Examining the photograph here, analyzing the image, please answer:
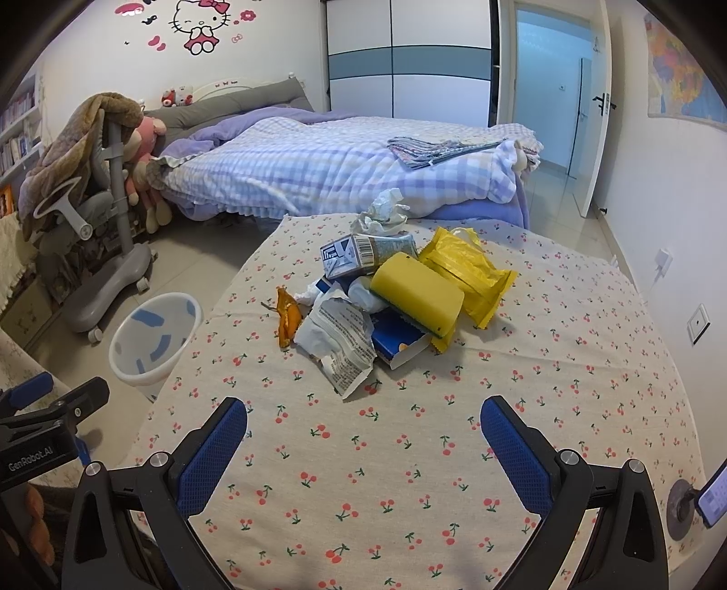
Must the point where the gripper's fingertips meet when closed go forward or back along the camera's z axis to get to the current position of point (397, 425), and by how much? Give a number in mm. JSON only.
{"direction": "forward", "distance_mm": 103}

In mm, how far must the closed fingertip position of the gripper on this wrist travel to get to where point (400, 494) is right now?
118

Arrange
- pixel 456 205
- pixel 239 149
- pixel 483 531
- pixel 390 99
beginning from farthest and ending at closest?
pixel 390 99, pixel 239 149, pixel 456 205, pixel 483 531

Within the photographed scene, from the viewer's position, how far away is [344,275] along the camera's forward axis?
0.278 metres

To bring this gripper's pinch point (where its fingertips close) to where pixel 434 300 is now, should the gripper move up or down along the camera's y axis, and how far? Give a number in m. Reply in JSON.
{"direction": "up", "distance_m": 0.054}

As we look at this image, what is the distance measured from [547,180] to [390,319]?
295.6 cm

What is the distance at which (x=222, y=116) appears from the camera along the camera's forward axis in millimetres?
1326

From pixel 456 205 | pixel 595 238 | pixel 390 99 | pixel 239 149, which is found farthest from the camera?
pixel 390 99

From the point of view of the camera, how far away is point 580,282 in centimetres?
38.0

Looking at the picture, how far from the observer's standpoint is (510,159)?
39.7 cm

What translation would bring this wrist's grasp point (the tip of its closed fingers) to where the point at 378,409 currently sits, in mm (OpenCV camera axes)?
(10, 44, 115)

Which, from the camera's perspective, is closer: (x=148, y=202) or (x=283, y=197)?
(x=283, y=197)

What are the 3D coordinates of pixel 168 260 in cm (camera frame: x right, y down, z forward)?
(-95.6, -28.7, 109.3)

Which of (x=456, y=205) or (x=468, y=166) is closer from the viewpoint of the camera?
(x=468, y=166)

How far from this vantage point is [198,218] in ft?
3.626

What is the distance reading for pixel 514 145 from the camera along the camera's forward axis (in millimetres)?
393

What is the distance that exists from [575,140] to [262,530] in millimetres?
4349

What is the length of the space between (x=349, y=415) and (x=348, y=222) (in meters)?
0.387

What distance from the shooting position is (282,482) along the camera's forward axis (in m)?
0.194

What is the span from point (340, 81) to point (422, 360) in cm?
299.2

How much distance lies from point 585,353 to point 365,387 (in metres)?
0.282

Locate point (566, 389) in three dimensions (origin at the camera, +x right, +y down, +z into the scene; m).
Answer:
(0.222, 0.077, 0.246)

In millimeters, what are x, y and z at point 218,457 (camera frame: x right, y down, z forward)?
(-51, 47, 78)

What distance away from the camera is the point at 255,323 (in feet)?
1.078

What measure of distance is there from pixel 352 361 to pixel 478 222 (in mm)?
390

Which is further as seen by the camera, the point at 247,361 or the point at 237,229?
the point at 237,229

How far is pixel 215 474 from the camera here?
2.90 inches
